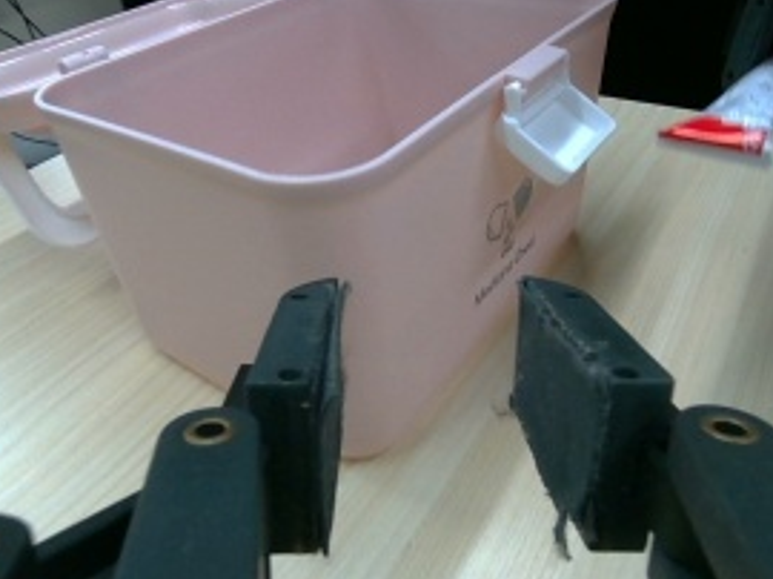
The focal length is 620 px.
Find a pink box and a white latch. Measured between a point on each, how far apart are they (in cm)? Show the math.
Pink box: at (347, 136), depth ≈ 39.0 cm
White latch: at (556, 124), depth ≈ 21.9 cm
Offset across the image ≈ 9.1 cm
Depth offset = 39.0 − 21.9 = 17.1 cm
Total distance = √(offset across the image² + depth offset²) = √(9.1² + 17.1²) = 19.4 cm
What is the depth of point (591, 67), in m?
0.269
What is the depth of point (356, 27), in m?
0.362
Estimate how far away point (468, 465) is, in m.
0.240
